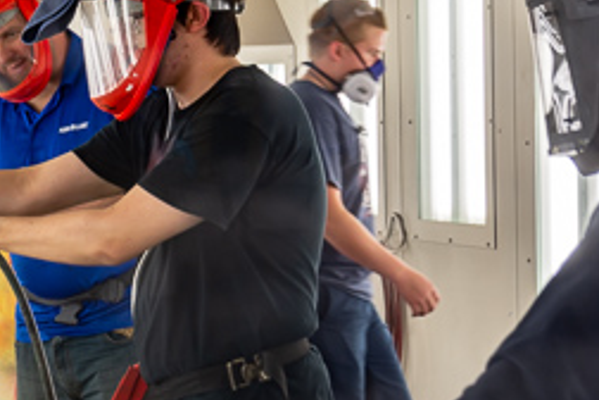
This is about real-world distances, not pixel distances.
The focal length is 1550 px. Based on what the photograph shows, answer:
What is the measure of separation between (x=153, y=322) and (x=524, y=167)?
3103mm

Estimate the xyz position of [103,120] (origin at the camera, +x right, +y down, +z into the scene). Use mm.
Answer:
(-474, -193, 3720)

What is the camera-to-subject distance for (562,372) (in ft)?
4.91

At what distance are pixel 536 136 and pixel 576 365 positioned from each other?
3.88 meters

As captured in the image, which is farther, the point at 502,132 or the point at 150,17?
the point at 502,132

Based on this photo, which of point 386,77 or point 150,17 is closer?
point 150,17

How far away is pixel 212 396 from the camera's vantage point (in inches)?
95.5

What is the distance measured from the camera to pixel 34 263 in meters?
3.69

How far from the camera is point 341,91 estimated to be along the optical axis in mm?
4798

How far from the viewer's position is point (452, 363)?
5933 millimetres

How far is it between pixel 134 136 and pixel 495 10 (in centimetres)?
299

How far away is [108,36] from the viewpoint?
8.24 feet

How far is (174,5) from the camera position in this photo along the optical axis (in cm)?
245

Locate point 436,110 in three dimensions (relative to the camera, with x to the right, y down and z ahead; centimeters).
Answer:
(52, -34, 604)

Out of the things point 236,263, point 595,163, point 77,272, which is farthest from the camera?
point 77,272

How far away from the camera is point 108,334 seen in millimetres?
3634

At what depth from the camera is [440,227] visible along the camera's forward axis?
596cm

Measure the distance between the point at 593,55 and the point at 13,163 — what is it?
7.62 ft

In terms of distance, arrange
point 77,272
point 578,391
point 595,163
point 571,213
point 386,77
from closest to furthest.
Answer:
point 578,391, point 595,163, point 77,272, point 571,213, point 386,77

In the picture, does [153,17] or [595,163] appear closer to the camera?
[595,163]

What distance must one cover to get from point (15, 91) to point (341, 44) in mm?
1305

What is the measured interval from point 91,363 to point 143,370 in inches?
44.9

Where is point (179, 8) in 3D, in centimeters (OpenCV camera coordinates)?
(-19, -31, 247)
